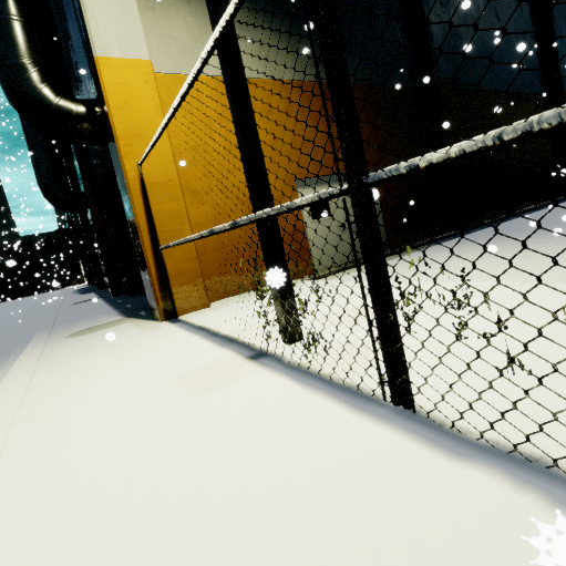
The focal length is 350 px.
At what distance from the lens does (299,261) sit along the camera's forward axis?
29.6 ft

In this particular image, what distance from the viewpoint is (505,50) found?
14.0 m

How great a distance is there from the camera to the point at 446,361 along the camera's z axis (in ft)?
8.61

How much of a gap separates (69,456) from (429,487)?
2343mm

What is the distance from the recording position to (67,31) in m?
11.9

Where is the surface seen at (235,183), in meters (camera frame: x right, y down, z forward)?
(-1.09, -2.34, 8.11)

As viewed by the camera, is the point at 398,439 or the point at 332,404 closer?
the point at 398,439

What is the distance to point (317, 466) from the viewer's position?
186 cm

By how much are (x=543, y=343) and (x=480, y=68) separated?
15088 mm

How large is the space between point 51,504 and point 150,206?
5437mm

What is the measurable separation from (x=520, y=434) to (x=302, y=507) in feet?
3.55

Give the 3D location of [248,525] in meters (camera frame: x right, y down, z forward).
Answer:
(-0.14, 1.02, 1.61)

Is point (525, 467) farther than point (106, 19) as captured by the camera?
No

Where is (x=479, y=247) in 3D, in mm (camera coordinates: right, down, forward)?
(4618, -854, 8049)

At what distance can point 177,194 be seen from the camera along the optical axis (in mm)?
7001

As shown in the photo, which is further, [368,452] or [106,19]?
[106,19]

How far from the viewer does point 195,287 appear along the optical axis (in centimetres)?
723

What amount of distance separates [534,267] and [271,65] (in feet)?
24.4

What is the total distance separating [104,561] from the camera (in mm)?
1637

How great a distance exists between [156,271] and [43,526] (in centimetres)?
524

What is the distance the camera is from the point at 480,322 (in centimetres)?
315

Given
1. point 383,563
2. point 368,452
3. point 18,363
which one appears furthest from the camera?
point 18,363

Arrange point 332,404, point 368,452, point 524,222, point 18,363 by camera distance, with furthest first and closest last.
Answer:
point 524,222 > point 18,363 > point 332,404 > point 368,452
